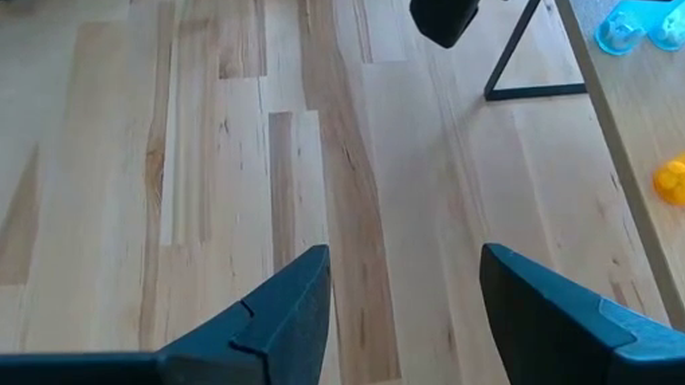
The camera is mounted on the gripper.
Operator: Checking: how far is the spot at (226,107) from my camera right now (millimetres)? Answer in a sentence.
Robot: The spot at (226,107) appears at a camera distance of 391 mm.
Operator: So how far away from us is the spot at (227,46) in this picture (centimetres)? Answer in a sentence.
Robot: From where the picture was taken, the spot at (227,46) is about 41.5 cm away.
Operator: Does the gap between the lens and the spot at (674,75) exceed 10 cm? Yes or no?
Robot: Yes
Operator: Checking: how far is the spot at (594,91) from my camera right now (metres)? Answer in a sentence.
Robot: The estimated depth of the spot at (594,91) from the camera is 0.235 m.
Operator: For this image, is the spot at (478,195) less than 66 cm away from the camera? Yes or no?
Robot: Yes
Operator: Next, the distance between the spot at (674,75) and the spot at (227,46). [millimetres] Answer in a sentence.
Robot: Taking depth into account, the spot at (674,75) and the spot at (227,46) are 355 mm apart.
